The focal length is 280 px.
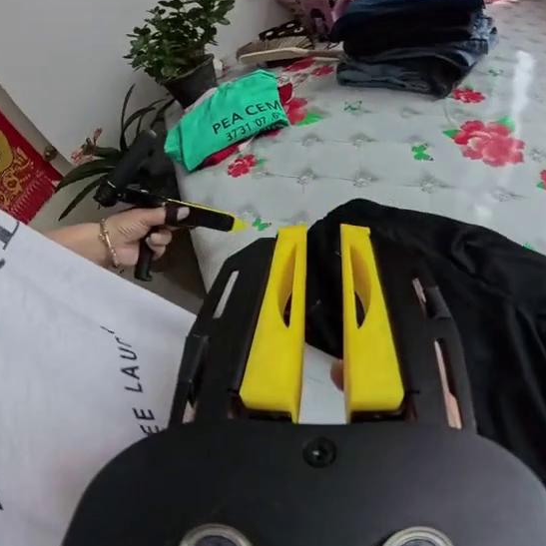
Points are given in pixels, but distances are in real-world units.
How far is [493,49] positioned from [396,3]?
1.351 ft

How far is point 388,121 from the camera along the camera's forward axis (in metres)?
0.529

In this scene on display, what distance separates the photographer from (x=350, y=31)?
0.528 meters

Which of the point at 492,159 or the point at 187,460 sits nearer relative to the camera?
the point at 187,460

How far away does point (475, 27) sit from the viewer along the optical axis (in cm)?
36.3

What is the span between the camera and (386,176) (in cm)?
46.0

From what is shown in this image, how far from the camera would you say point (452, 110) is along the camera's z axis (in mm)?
470

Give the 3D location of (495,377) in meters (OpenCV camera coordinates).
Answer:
(0.256, 0.135, 0.255)

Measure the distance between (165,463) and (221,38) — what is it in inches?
61.00

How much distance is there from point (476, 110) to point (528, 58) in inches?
16.19

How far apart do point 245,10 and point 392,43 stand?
37.83 inches

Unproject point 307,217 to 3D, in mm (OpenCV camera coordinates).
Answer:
(62, -100, 492)

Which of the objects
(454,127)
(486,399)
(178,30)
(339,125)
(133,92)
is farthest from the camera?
(133,92)

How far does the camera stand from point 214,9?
2.118ft

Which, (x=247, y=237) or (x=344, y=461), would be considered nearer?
(x=344, y=461)

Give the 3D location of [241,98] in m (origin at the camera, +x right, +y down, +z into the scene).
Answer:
(-0.098, -0.463, 0.659)

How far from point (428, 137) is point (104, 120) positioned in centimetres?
136.7

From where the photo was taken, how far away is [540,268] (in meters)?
0.265

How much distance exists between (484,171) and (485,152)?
2.17 inches

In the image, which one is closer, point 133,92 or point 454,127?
point 454,127

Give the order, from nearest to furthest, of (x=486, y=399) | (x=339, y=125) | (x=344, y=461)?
(x=344, y=461) < (x=486, y=399) < (x=339, y=125)

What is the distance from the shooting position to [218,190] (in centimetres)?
64.2

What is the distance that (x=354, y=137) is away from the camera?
1.782ft
